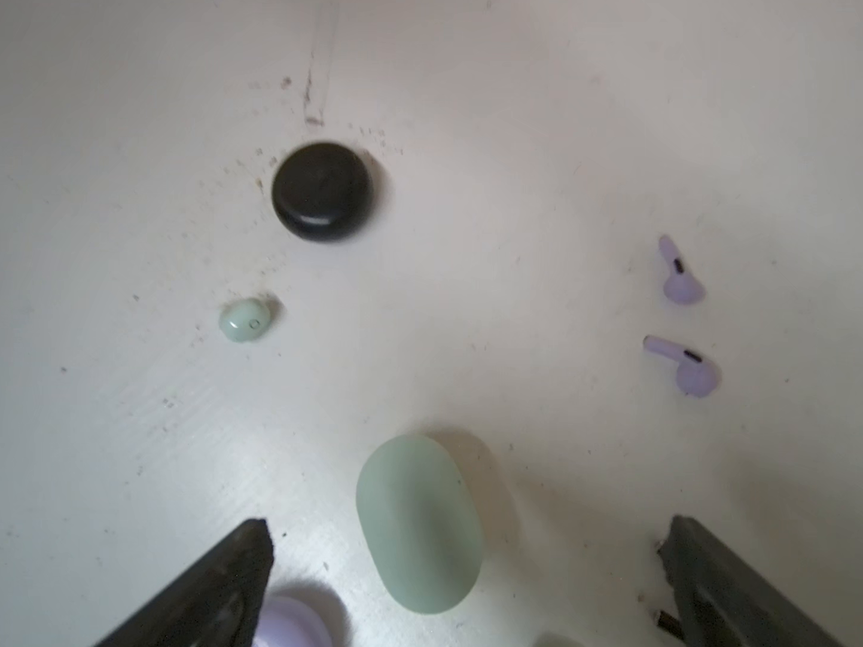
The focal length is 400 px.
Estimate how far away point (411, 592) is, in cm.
16.2
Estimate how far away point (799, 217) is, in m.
0.203
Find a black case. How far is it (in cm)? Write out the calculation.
Position in the image: (323, 190)
Endpoints: (271, 191), (374, 191)
Apparent size = 374 − 271 = 103 px
Physical size ≈ 4.9 cm
Distance = focal length × physical size / apparent size = 400 × 4.9 / 103 = 19.0 cm
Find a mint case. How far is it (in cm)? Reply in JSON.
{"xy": [424, 561], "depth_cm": 16.6}
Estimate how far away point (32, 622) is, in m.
0.166
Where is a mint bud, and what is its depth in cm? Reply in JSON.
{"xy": [245, 322], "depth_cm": 18.5}
